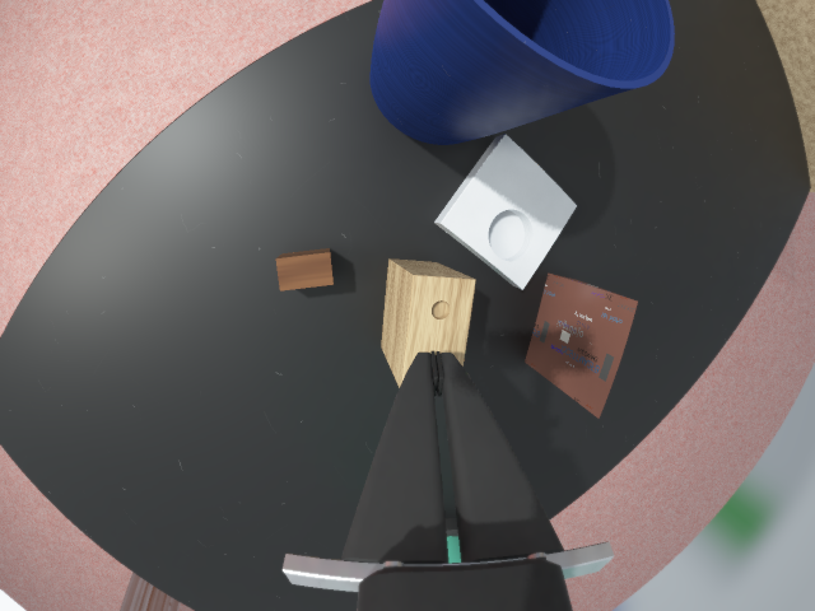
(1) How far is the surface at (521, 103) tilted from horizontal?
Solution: 90°
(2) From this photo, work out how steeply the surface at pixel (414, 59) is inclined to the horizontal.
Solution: 89°
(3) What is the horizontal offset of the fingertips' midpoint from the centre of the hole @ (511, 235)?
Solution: 10cm
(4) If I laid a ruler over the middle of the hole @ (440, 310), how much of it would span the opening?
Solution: 1cm
